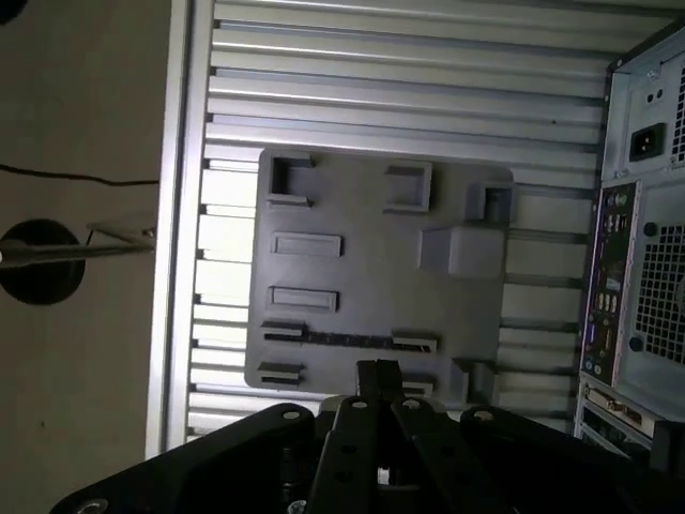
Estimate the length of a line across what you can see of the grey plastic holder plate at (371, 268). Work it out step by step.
Real span ≈ 21.5 cm
Edges: (253, 267), (502, 288)
Span in the image = √((502 - 253)² + (288 - 267)²) = 250 px
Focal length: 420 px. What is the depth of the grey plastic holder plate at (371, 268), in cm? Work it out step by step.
Depth = focal length × real span / span in the image = 420 × 21.5 / 250 = 36.1 cm
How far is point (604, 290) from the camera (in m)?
0.339
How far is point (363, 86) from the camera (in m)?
0.362
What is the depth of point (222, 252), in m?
0.373
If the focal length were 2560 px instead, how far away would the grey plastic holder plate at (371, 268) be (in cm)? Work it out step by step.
Depth = focal length × real span / span in the image = 2560 × 21.5 / 250 = 220.2 cm
